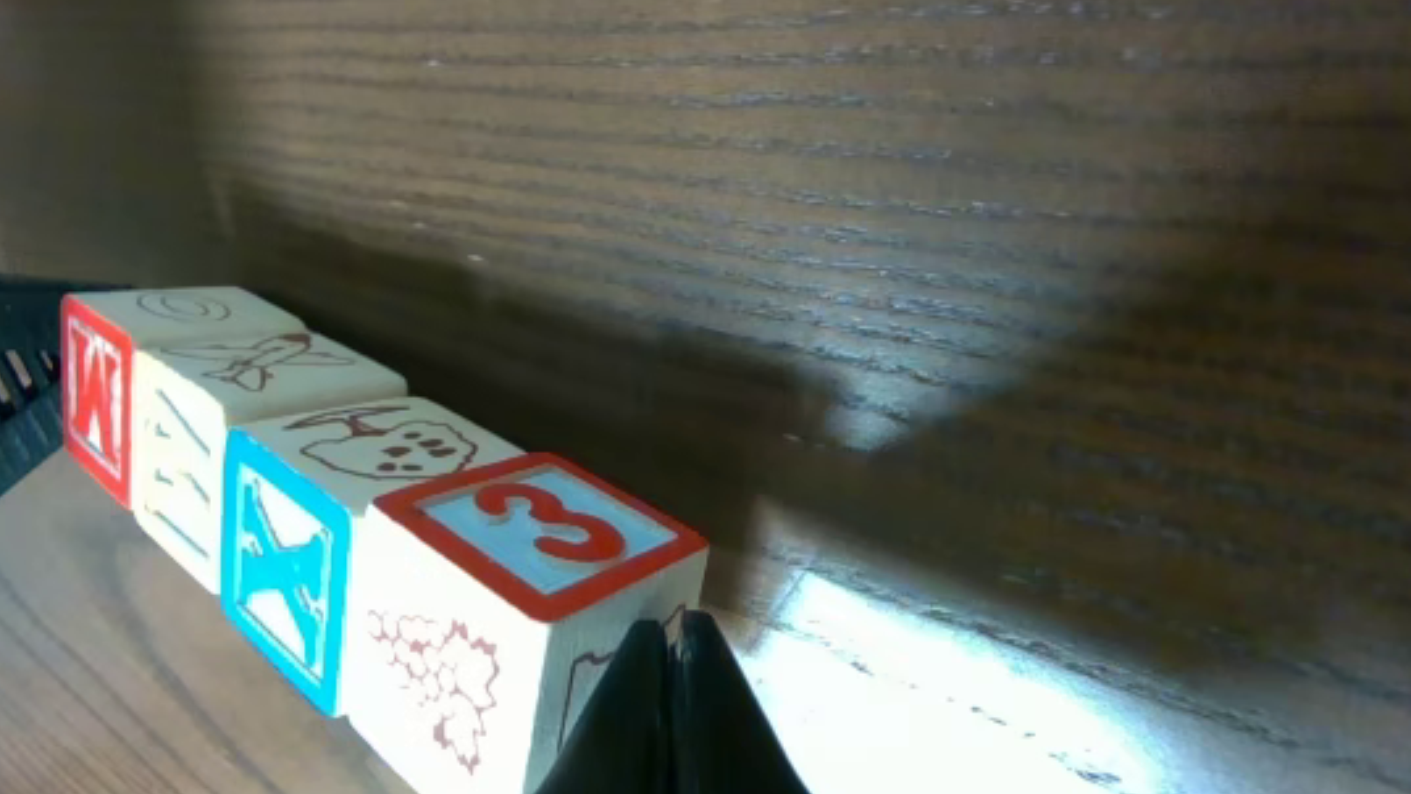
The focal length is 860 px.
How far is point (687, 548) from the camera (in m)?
0.10
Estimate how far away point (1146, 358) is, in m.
0.09
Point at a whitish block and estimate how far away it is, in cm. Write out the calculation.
Pixel: (316, 461)
Endpoints: (245, 630), (407, 397)
Apparent size = √((407 - 245)² + (630 - 397)²) = 284 px
Real size ≈ 4.0 cm
Depth = focal length · real size / apparent size = 860 · 4.0 / 284 = 12.1 cm
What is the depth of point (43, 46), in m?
0.20
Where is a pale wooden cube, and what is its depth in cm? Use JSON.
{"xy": [518, 561], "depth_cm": 9.5}
